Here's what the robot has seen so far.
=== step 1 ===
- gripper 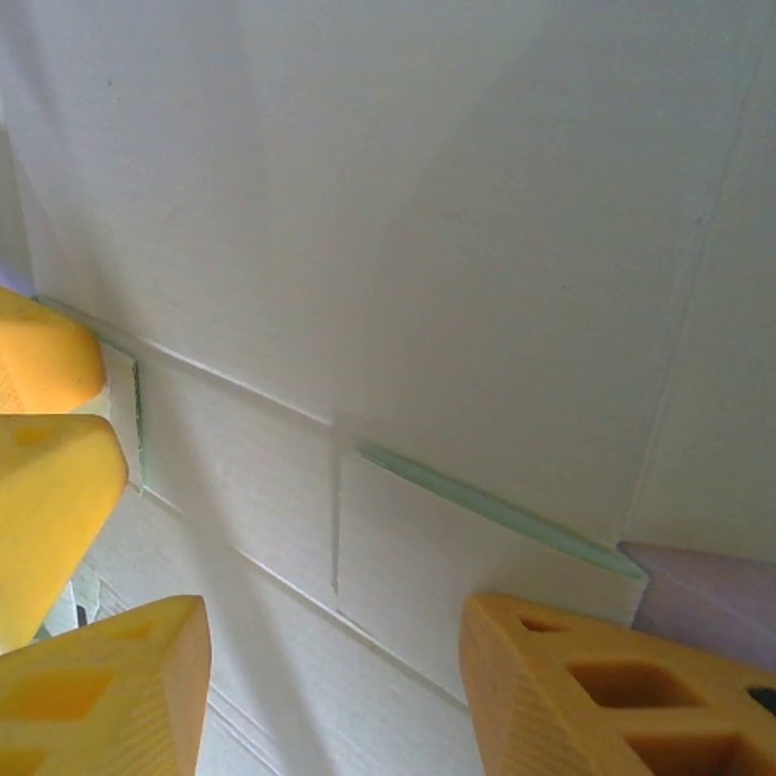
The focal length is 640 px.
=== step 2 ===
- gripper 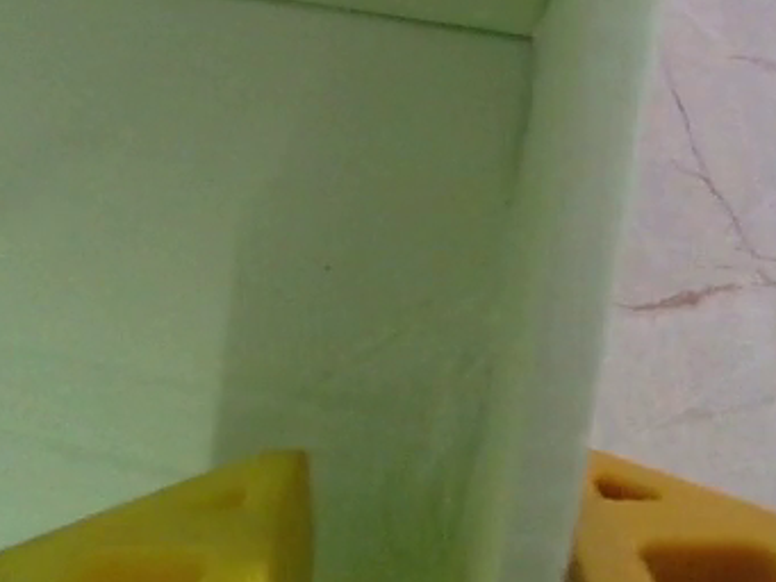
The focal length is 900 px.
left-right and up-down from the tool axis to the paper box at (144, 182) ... 0.034 m left, 0.021 m up
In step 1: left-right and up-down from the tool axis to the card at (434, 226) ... 0.011 m right, 0.056 m up
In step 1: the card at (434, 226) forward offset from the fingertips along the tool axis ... 0.011 m
